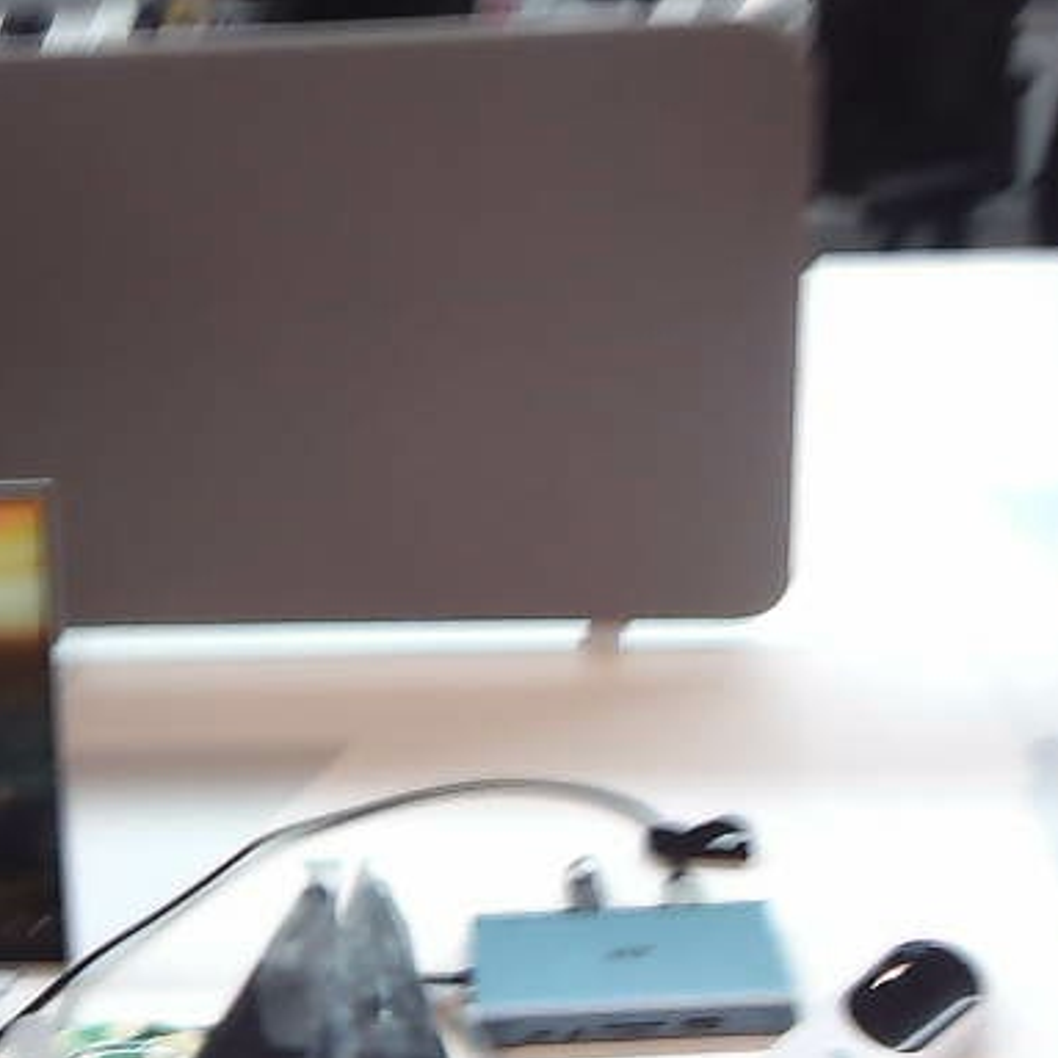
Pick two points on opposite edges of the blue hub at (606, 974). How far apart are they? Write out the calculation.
Real span ≈ 11.5 cm
Edges: (477, 980), (784, 966)
Span in pixels = sqrt((784 - 477)^2 + (980 - 966)^2) = 307 px
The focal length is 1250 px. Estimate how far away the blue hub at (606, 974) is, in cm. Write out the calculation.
Depth = focal length * real span / span in pixels = 1250 * 11.5 / 307 = 46.8 cm
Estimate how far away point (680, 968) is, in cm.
47.7
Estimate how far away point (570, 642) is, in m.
0.708
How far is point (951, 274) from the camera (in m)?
1.284
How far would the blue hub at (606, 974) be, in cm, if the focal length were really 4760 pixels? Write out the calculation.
Depth = focal length * real span / span in pixels = 4760 * 11.5 / 307 = 178.3 cm
